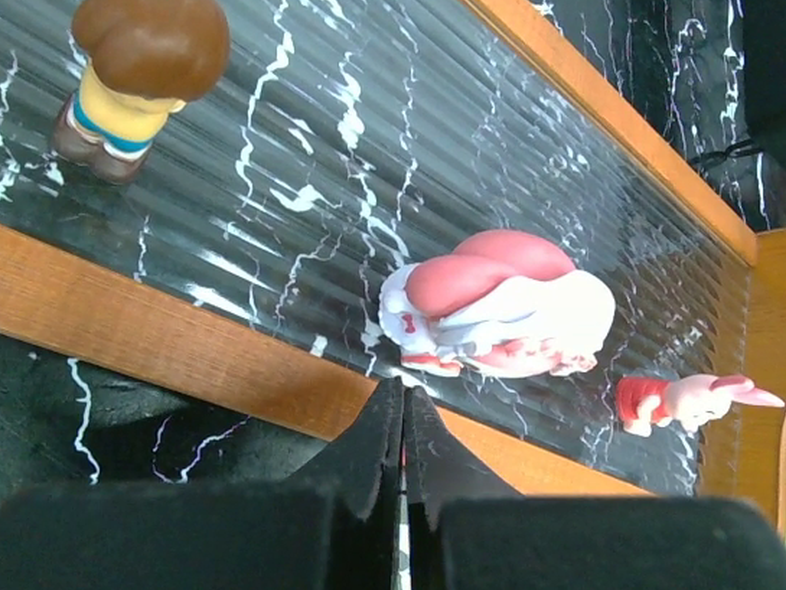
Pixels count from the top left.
- how wide the pink toy located at 505,307 is, in inches?
- 1.4 in.
- What's the camera depth reading for the pink toy located at 505,307, in inches?
- 4.9 in.
- From the image, estimate how long the pink toy located at 505,307 really is. Measure in inches.
- 2.5 in.
- Now find how far the pink toy located at 505,307 is from the brown toy located at 153,32. Measure in inches.
- 3.3 in.
- Which is closer to where the photo was taken from, the small pink-eared toy located at 694,400 or the brown toy located at 153,32?
- The brown toy.
